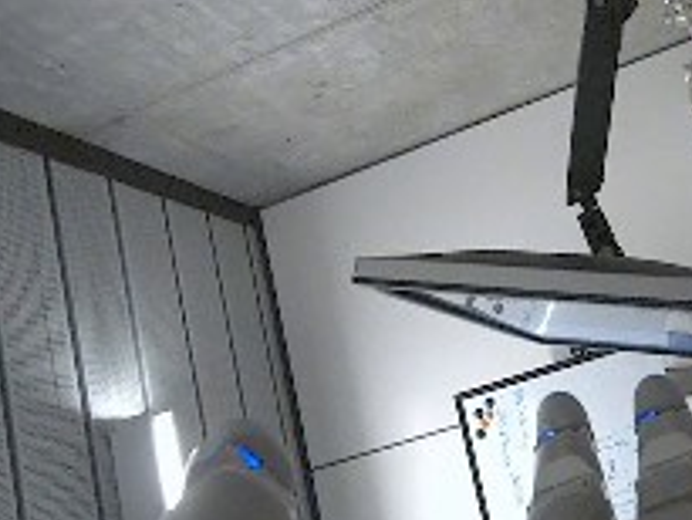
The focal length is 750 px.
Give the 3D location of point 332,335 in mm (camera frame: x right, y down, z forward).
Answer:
(-25, 240, 2602)

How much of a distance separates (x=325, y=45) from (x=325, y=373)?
1.050 m

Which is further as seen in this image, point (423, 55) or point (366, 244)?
point (366, 244)

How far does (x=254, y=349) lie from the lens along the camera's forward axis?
2.544 meters

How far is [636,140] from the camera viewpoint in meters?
2.247

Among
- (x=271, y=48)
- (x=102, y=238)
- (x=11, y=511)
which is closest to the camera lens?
(x=11, y=511)

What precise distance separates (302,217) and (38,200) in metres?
0.913

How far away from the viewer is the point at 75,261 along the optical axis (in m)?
2.052

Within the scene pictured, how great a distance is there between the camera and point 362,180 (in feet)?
8.690

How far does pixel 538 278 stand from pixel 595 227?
32.5 cm

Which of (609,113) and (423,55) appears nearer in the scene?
(609,113)

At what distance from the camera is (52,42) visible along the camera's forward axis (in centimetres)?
180.0

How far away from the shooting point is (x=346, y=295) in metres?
2.604

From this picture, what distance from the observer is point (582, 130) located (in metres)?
0.894

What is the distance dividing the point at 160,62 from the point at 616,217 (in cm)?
131.7

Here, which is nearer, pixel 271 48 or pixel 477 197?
pixel 271 48

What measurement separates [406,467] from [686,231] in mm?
1124

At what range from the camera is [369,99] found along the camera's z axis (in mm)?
2250

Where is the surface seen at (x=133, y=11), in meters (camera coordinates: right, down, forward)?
(-0.411, -0.466, 1.744)

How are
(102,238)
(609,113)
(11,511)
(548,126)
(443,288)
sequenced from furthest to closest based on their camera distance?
(548,126) > (102,238) > (11,511) > (609,113) > (443,288)

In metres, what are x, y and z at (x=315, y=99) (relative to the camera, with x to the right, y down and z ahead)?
(-0.061, -0.405, 2.199)

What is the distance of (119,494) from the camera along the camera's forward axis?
1.901 meters

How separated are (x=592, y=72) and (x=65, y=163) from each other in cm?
158.6
